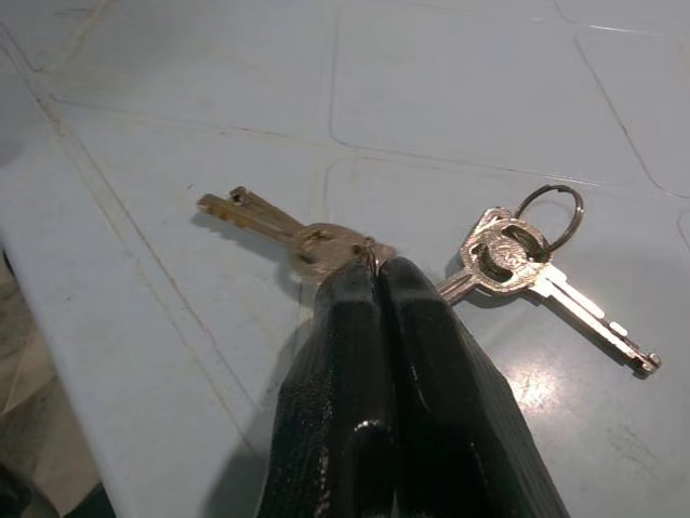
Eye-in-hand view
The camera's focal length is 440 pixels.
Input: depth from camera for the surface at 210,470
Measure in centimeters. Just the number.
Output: 8.6
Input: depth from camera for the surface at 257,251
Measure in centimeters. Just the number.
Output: 11.9
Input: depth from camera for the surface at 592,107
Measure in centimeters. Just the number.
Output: 16.9
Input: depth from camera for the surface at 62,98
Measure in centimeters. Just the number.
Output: 14.5
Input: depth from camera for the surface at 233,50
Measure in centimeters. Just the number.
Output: 16.6
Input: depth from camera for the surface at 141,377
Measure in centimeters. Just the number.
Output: 9.7
